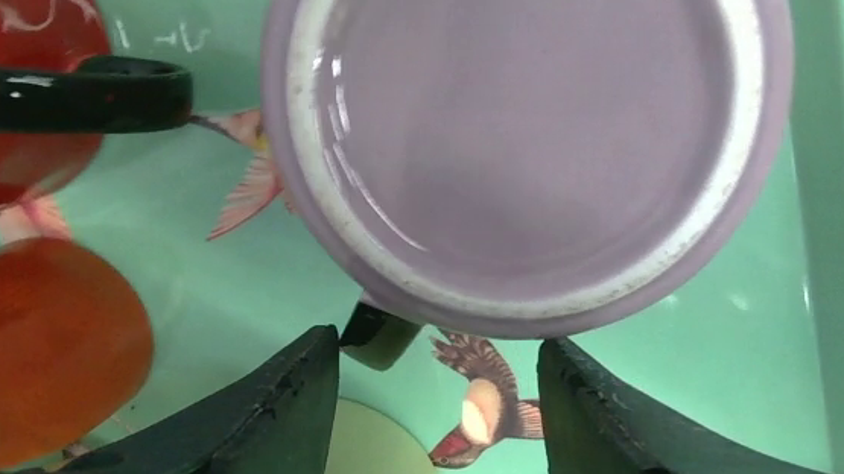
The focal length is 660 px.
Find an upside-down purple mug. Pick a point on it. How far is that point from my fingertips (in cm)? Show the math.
Where the fingertips would meet: pixel (436, 344), depth ≈ 14.9 cm
Upside-down purple mug: pixel (529, 90), depth ≈ 9.7 cm
Forward = object depth - fingertip depth = 9.7 - 14.9 = -5.2 cm
Right of the fingertips ≈ 1.5 cm
Down from the fingertips ≈ -4.4 cm
Distance = sqrt(forward^2 + right^2 + down^2) = sqrt((-5.2)^2 + 1.5^2 + (-4.4)^2) = 7.0 cm
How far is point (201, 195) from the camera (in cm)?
19.7
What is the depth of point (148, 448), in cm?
8.0
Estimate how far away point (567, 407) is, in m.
0.116
